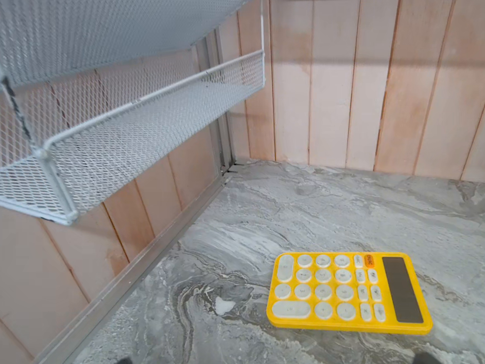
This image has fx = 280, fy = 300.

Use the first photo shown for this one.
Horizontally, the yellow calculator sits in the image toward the right.
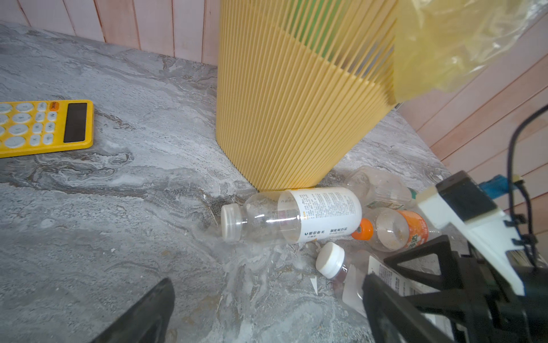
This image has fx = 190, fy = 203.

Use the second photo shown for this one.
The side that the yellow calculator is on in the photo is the left.
